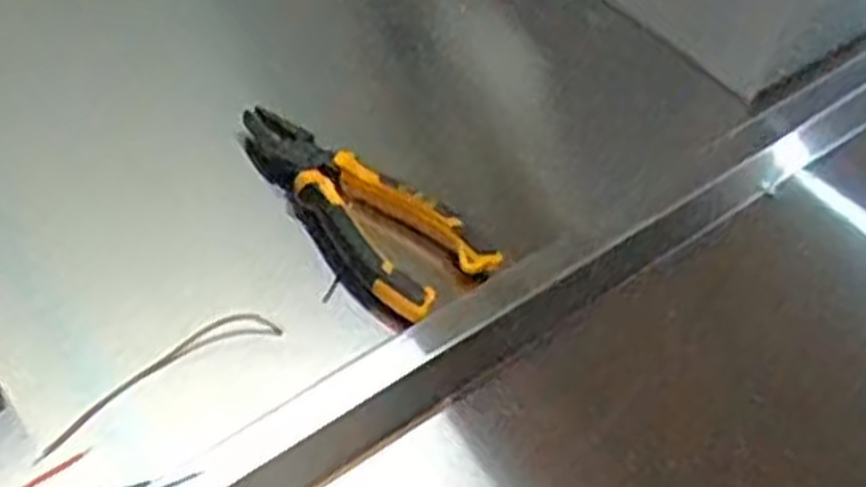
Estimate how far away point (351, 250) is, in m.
0.536
